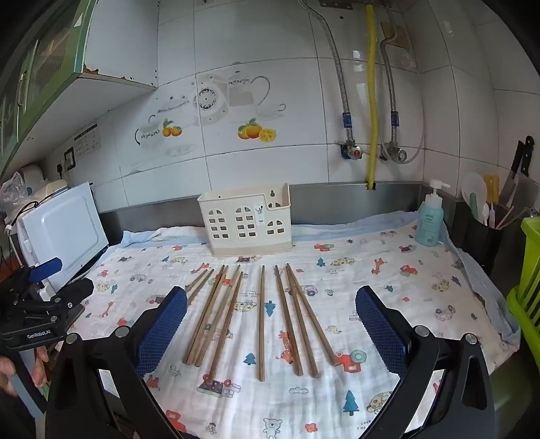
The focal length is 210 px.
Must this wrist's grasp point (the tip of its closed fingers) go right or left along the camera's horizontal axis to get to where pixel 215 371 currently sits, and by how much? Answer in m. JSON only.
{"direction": "left", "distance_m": 0.071}

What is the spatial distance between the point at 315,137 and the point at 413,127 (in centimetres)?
31.5

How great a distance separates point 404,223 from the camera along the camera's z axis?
507 millimetres

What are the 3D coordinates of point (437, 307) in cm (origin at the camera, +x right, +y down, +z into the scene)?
(27.9, 12.9, 24.3)

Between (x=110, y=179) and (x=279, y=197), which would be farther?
(x=110, y=179)

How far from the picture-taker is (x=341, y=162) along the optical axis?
1.717 feet

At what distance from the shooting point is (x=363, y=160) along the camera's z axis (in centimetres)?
51.3

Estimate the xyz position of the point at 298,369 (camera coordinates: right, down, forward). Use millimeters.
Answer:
(36, 171, 211)

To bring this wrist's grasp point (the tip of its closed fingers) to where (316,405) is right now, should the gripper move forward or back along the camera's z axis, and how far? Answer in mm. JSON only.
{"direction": "forward", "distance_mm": 36}

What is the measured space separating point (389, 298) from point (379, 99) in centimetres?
50.3

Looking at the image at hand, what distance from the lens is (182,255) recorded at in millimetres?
497

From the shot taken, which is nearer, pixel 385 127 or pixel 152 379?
pixel 152 379

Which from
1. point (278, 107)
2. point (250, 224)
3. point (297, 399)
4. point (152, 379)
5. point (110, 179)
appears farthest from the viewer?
point (110, 179)

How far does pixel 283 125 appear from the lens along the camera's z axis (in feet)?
1.607

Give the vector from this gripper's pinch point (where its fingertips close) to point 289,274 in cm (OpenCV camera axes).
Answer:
(3.8, 4.8, 26.2)

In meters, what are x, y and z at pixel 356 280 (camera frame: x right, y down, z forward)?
(0.160, 0.093, 0.348)

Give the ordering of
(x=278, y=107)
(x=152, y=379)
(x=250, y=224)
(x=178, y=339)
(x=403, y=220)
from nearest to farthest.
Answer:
(x=152, y=379)
(x=178, y=339)
(x=250, y=224)
(x=278, y=107)
(x=403, y=220)

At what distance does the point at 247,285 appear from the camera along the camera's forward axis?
0.375 metres

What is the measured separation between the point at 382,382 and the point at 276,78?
0.639m

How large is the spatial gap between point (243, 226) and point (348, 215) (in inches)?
12.06

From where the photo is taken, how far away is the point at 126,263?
1.567 ft

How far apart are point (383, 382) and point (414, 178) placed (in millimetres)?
580

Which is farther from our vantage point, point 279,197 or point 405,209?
point 405,209

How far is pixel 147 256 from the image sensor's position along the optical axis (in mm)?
504

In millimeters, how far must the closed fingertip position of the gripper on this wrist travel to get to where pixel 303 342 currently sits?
177

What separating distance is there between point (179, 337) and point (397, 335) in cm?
30.9

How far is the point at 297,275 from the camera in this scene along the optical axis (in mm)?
388
